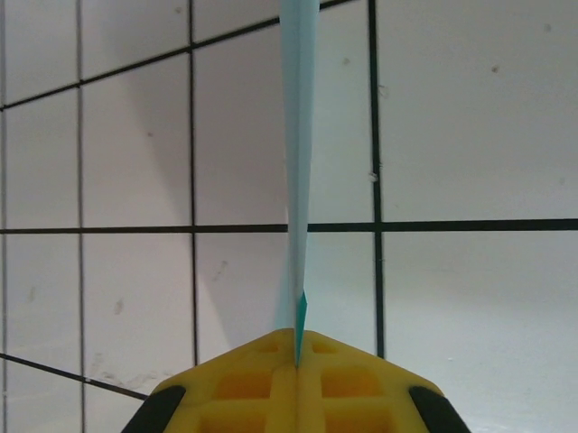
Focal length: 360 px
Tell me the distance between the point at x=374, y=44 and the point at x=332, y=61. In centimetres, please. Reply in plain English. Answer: I'd say 1.9cm.
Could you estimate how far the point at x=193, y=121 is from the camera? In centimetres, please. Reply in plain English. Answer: That's 19.5cm.
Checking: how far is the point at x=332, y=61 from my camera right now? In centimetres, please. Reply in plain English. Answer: Its depth is about 15.8cm.
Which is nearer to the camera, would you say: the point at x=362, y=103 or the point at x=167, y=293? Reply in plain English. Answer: The closer one is the point at x=362, y=103.
